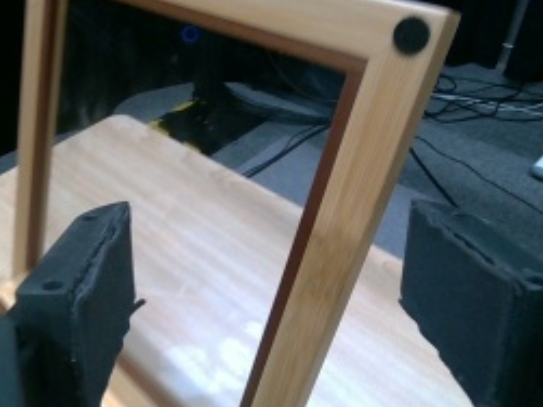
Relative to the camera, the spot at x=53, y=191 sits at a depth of 27.8 cm.
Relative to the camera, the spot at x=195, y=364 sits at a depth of 23.2 cm.
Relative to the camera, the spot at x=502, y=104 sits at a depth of 183.0 cm.
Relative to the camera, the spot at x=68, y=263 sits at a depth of 7.3 cm.
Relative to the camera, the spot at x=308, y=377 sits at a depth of 18.3 cm.
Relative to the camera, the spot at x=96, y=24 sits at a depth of 22.2 cm.
